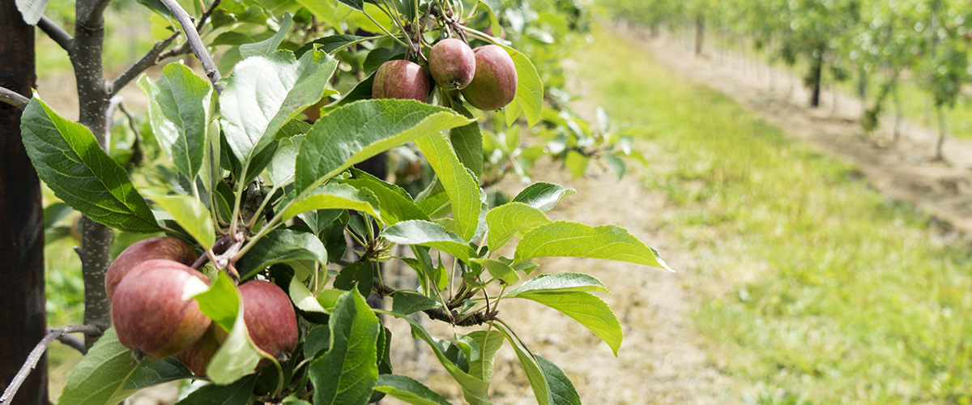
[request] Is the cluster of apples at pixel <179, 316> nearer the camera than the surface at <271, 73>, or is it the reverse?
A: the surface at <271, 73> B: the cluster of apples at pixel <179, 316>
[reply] B
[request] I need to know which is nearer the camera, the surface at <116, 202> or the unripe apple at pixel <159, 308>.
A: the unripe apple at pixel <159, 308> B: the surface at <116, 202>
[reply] A
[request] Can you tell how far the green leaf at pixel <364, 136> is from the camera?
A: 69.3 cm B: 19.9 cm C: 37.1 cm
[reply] C
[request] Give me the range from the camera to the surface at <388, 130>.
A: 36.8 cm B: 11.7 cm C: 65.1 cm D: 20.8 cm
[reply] A
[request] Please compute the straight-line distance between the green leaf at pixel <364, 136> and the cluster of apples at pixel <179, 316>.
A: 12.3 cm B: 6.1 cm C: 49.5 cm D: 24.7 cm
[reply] A
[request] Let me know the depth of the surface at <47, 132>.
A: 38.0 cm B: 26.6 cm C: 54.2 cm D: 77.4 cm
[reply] A
